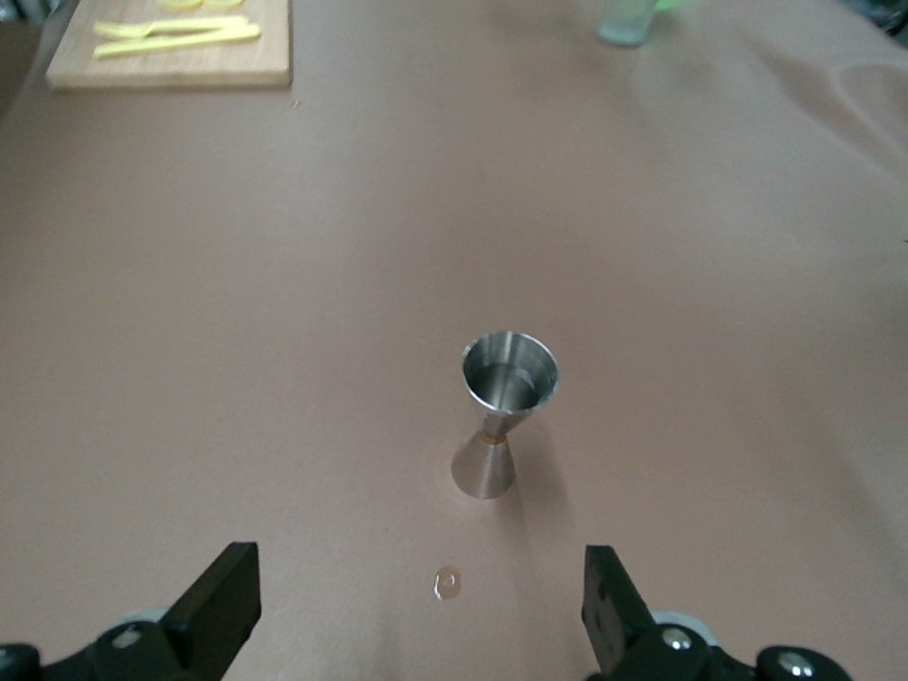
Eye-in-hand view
Fingers closer to the steel jigger at (510, 412) or the tiny drop at (450, 582)? Answer: The steel jigger is closer.
